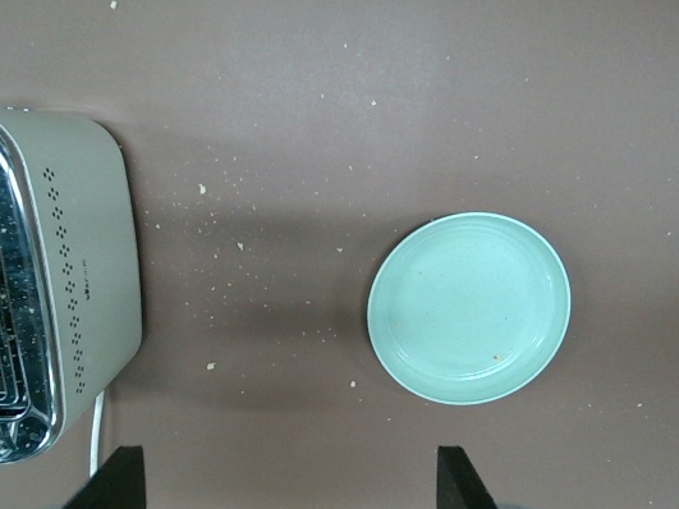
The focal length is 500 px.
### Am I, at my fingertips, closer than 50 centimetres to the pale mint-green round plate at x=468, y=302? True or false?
true

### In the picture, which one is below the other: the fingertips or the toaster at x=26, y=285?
the fingertips

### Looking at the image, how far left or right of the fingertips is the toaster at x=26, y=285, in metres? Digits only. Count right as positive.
-0.179

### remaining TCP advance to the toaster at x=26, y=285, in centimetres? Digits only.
15.2

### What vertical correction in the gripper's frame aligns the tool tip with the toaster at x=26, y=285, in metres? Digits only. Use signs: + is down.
-0.038

